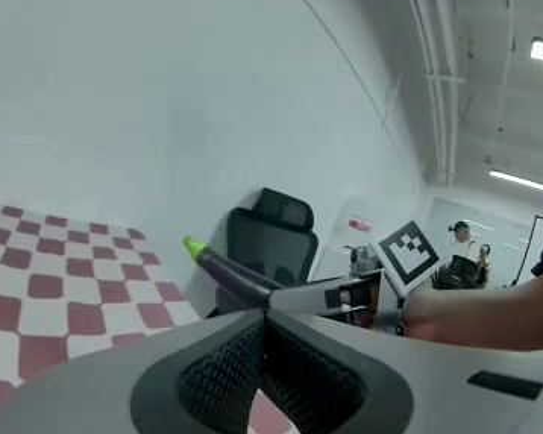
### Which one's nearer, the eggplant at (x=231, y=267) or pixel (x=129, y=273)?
eggplant at (x=231, y=267)

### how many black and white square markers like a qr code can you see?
just one

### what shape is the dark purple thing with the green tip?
long and thin, roughly cylindrical

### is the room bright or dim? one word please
bright

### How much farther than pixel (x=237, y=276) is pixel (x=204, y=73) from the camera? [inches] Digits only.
18.7

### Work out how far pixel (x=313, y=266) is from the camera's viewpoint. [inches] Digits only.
71.0

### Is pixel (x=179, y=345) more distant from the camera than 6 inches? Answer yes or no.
No

